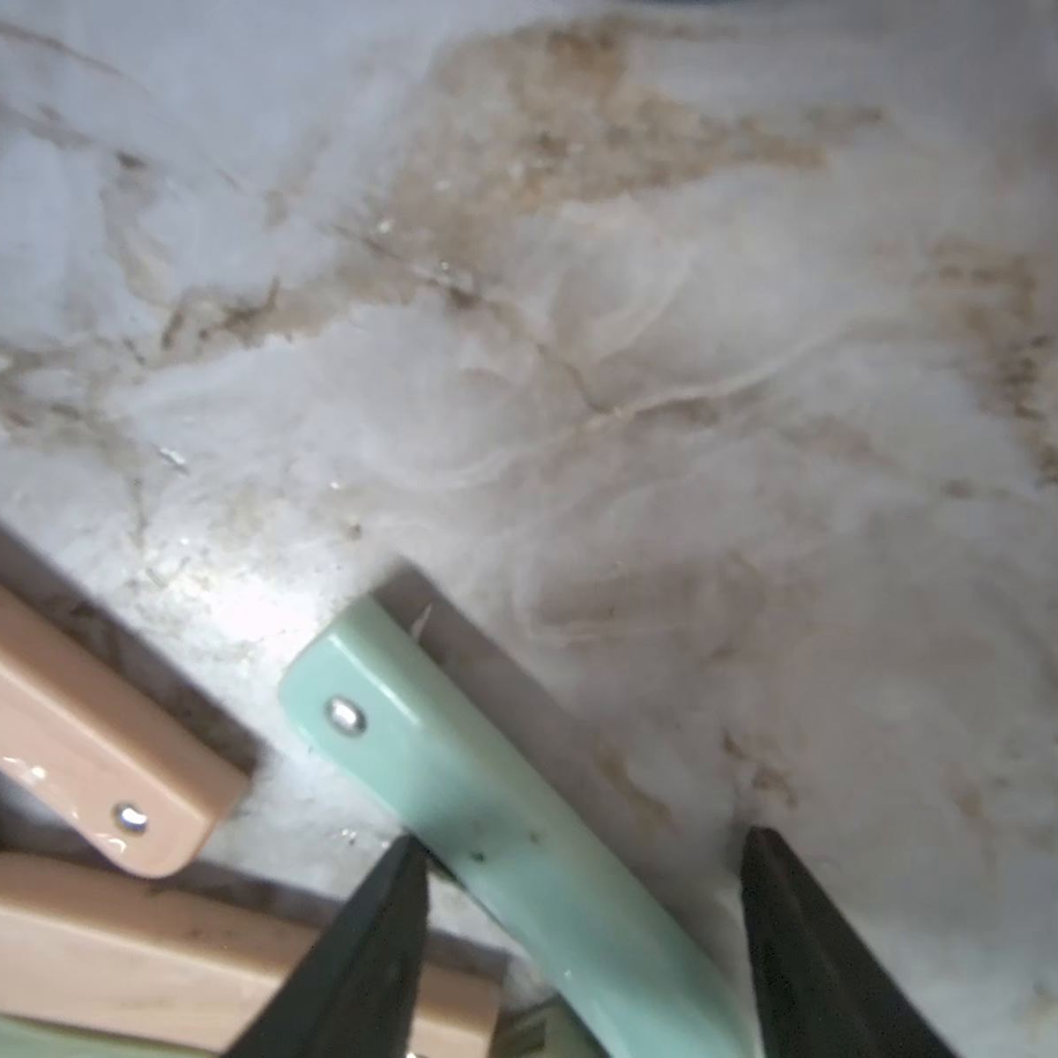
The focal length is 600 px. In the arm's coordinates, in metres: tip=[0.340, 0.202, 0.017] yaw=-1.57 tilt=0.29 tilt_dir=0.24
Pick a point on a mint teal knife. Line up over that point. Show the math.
Mint teal knife: pixel (451, 779)
Spot straight below the gripper: (590, 864)
Error right in the image ≈ -0.019 m
Error up in the image ≈ 0.019 m
Image right, in the arm's axes = (cos(yaw), sin(yaw)) = (cos(-1.57), sin(-1.57)) = (0.001, -1.000)
Image up, in the arm's axes = (-sin(yaw), cos(yaw)) = (1.000, 0.001)
Move = error right × image right + error up × image up = -0.019 × (0.001, -1.000) + 0.019 × (1.000, 0.001) = (0.019, 0.019) m
Target = tip + move = (0.340, 0.202) + (0.019, 0.019) = (0.359, 0.221) m
Distance to move = √(0.019² + 0.019²) = 0.027 m
Lined up already (within 0.02 m)? 0.027 ≥ 0.02, so no
